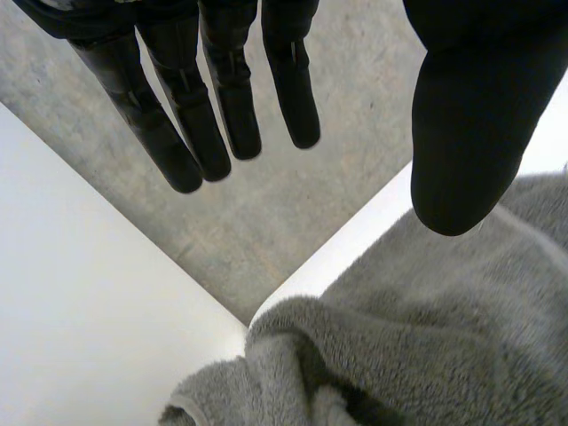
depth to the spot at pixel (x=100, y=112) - 18.1 inches
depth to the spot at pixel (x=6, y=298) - 10.1 inches
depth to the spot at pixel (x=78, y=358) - 10.3 inches
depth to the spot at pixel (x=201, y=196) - 19.5 inches
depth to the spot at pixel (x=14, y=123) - 17.1 inches
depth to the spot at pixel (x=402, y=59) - 19.5 inches
